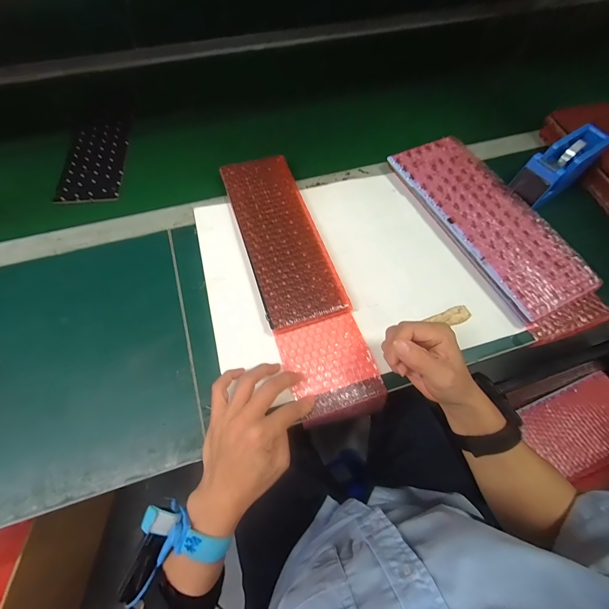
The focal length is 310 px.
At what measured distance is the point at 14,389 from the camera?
331 millimetres

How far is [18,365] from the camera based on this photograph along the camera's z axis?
1.126ft

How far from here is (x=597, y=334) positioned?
44.90 inches

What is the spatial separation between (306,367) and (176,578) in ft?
0.71

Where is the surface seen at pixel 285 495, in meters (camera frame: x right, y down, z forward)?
(-0.029, 0.298, 0.480)

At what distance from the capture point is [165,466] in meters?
0.31

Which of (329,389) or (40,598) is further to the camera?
(40,598)

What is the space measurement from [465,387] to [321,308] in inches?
6.69

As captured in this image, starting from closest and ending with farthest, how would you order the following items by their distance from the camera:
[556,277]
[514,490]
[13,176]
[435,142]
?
[514,490], [556,277], [435,142], [13,176]

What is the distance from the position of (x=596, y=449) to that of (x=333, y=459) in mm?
632

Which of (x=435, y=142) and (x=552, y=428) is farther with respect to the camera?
(x=552, y=428)

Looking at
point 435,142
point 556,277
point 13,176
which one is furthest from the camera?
point 13,176

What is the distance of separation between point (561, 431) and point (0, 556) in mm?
1237

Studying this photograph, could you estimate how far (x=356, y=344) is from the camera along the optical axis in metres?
0.36

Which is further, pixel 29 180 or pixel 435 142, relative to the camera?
pixel 29 180

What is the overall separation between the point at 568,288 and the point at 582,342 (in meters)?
1.06

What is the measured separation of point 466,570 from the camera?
8.73 inches

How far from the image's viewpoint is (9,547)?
2.295ft

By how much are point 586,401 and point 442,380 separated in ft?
2.03

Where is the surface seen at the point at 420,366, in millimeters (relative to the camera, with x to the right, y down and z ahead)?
(104, 55, 276)

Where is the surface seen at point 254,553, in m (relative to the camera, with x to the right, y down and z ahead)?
(-0.075, 0.371, 0.458)

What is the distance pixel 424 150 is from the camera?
1.622 ft

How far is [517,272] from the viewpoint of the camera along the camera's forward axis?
1.283 feet
